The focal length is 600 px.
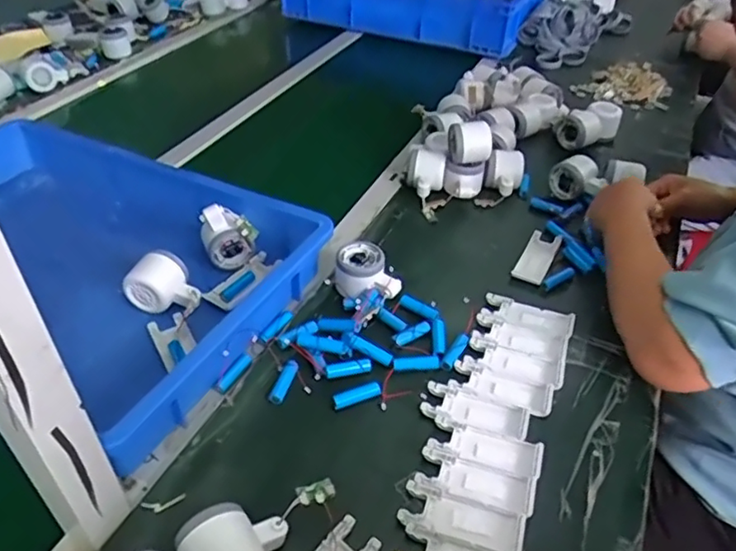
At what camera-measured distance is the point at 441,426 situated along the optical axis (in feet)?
1.995

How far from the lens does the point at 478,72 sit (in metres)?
1.190

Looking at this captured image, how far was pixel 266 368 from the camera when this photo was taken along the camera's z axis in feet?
2.153

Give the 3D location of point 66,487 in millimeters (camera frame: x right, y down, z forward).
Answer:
(-220, 154, 438)

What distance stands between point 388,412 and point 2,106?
107.3 centimetres

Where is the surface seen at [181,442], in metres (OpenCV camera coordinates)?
(-0.181, 0.163, 0.585)

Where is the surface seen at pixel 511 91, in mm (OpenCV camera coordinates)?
(275, -353, 1149)

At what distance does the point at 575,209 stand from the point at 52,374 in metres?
0.724

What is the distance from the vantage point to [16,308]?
0.348 meters

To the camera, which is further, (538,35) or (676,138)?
(538,35)

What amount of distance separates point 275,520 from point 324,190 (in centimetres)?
109.3

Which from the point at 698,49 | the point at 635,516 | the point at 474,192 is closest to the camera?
the point at 635,516

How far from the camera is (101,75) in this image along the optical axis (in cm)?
130.3

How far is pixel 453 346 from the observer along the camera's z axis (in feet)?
2.233

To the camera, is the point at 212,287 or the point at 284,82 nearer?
the point at 212,287

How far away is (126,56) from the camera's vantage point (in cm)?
142.3

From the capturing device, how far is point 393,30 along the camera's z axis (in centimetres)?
152.8

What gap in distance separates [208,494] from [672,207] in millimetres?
712

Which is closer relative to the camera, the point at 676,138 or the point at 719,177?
the point at 676,138

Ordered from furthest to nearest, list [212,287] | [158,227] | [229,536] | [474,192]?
1. [474,192]
2. [158,227]
3. [212,287]
4. [229,536]

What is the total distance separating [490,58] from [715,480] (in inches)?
41.44

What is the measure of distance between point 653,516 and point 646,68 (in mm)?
1013

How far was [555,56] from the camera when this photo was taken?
4.663ft
